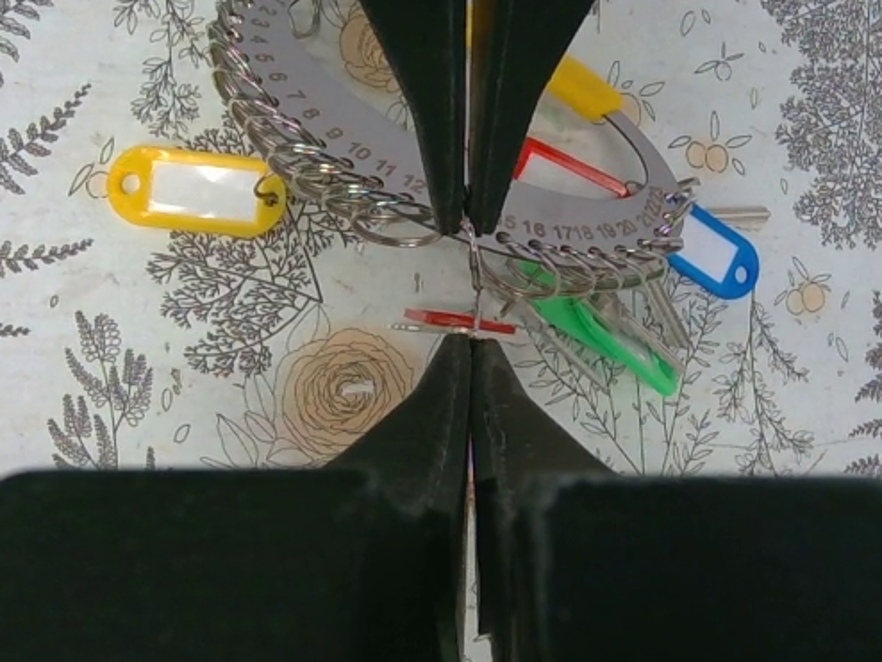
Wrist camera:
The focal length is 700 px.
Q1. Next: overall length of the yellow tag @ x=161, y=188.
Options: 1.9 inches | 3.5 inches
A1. 1.9 inches

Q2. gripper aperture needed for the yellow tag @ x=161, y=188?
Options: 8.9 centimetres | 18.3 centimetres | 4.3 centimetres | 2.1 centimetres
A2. 2.1 centimetres

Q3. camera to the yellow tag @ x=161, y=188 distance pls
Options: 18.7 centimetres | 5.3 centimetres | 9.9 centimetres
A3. 18.7 centimetres

